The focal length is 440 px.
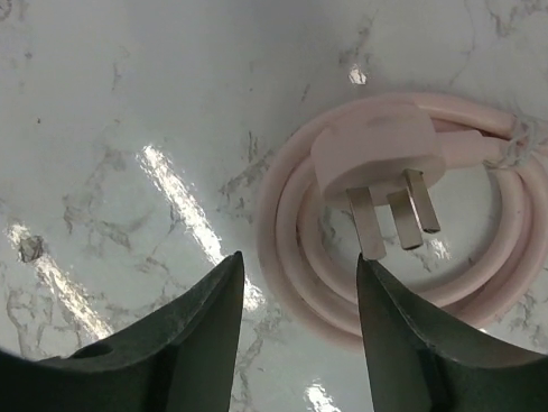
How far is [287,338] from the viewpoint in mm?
179

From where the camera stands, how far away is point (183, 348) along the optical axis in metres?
0.08

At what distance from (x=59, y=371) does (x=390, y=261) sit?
137 mm

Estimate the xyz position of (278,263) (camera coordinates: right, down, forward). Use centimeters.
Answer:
(0.2, 2.2, 16.7)

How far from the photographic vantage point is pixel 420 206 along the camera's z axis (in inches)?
4.59

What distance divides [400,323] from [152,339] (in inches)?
1.90

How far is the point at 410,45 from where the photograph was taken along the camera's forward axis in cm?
13.8

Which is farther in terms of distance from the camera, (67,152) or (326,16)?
(67,152)

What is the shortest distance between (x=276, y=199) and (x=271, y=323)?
5.4cm

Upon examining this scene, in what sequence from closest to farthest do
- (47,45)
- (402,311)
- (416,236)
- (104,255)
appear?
(402,311), (416,236), (47,45), (104,255)

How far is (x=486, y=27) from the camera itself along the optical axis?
0.13 m

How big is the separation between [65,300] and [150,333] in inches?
4.34

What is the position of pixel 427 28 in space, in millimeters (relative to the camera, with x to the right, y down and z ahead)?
(49, -56, 136)

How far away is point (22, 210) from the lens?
0.17 m

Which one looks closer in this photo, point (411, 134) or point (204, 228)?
point (411, 134)

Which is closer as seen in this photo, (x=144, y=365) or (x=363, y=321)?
(x=144, y=365)

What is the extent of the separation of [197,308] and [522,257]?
117 mm

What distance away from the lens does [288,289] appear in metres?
0.17

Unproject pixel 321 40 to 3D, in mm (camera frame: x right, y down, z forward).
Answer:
(15, -53, 139)

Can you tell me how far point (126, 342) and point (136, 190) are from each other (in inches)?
3.47

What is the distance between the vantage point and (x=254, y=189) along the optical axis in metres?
0.16

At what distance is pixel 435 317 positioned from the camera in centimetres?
9.1

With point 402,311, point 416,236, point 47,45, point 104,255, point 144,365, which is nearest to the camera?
point 144,365
